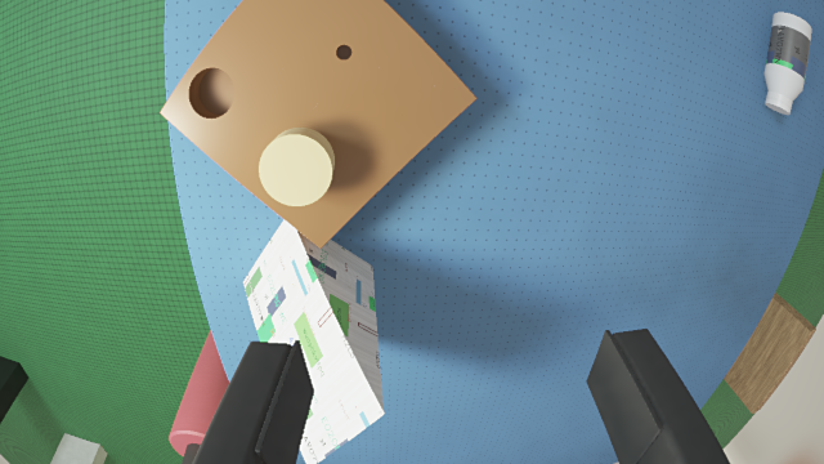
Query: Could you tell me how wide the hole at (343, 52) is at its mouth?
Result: 0.8 centimetres
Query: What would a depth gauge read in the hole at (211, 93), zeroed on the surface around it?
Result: 1.4 centimetres
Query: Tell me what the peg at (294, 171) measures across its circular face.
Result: 3.8 centimetres
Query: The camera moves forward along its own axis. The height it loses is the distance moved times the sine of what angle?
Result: 62°
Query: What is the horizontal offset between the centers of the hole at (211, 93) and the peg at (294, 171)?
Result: 6.5 centimetres
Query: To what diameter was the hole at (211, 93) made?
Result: 2.9 centimetres
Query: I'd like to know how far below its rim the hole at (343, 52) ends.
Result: 0.8 centimetres
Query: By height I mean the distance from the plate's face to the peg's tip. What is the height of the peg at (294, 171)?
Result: 1.9 centimetres
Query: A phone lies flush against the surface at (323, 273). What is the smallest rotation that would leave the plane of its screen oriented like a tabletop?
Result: 89°
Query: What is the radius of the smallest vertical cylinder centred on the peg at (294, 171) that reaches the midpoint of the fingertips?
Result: 6.0 centimetres
